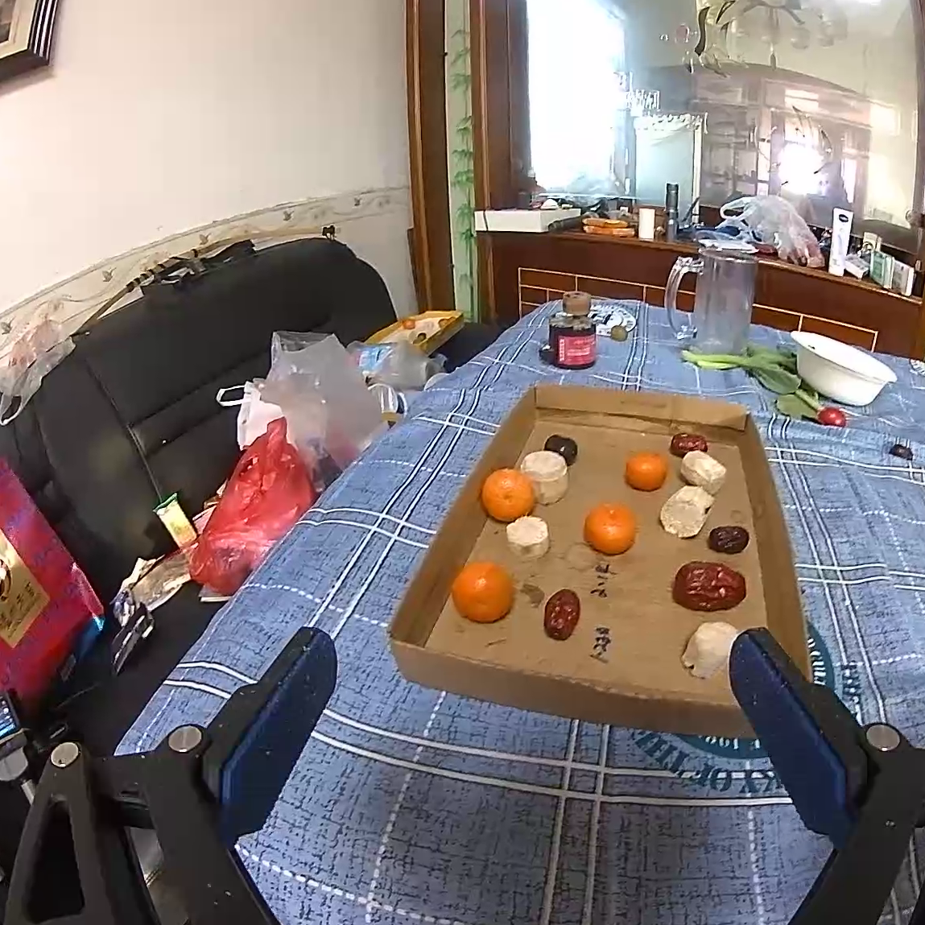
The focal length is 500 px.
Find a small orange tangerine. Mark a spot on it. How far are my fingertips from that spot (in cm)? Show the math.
Where the fingertips would meet: at (533, 617), depth ≈ 13.1 cm
Small orange tangerine: at (506, 489), depth ≈ 33.2 cm
Forward = object depth - fingertip depth = 33.2 - 13.1 = 20.1 cm
Right of the fingertips ≈ -1.8 cm
Down from the fingertips ≈ -3.4 cm
Distance = sqrt(forward^2 + right^2 + down^2) = sqrt(20.1^2 + (-1.8)^2 + (-3.4)^2) = 20.5 cm
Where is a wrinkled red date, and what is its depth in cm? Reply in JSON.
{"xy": [704, 584], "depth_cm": 26.7}
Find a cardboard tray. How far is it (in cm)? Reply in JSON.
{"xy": [618, 624], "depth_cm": 27.0}
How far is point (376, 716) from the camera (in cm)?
21.9
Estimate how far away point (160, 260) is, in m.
0.881
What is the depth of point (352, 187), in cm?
136.0
